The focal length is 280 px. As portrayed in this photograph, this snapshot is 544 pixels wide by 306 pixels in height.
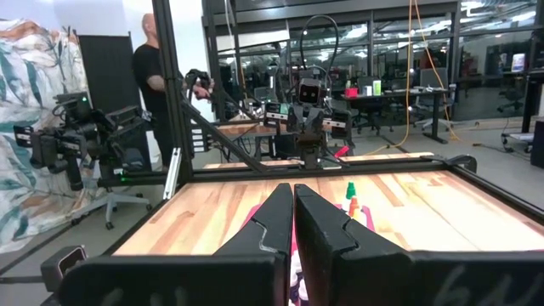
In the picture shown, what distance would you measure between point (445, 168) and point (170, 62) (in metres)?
0.787

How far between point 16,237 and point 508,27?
658.3 centimetres

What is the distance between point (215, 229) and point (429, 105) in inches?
194.79

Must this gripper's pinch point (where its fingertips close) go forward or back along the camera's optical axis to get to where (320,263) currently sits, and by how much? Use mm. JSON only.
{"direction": "back", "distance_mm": 34}

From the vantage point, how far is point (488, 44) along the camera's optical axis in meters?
4.220

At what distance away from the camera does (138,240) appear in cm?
51.2

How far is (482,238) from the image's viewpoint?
1.417 ft

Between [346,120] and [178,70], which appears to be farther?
[178,70]

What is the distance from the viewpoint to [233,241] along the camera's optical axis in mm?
64

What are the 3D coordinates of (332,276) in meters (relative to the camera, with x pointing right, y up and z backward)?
(0.015, -0.029, -0.065)

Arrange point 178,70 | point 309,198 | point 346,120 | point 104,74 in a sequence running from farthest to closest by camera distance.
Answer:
1. point 104,74
2. point 178,70
3. point 346,120
4. point 309,198

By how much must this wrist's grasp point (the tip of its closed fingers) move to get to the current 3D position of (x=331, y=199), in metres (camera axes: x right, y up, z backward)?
(0.126, -0.088, -0.514)

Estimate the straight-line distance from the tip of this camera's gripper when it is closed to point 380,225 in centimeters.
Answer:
44.2

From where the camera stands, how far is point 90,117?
744mm

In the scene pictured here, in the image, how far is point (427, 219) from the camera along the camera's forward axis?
50.0 centimetres

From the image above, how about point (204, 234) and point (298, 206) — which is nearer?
point (298, 206)

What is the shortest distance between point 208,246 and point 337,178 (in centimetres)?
40.0

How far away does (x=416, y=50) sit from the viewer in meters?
4.311

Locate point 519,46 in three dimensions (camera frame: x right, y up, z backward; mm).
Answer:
(3768, 1596, -4141)

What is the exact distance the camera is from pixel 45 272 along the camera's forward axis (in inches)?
14.43

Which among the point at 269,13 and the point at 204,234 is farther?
the point at 269,13

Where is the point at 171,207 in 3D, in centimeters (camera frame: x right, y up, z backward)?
(-23.3, -13.1, -64.9)

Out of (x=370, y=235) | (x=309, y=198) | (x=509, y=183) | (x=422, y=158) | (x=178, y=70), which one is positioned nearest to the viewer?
(x=370, y=235)

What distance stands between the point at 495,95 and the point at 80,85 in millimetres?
5863

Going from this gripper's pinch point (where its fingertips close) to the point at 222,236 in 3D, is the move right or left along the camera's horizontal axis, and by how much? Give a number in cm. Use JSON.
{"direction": "left", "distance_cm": 9.8}

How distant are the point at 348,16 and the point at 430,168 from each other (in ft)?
13.874

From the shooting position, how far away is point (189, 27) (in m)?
3.711
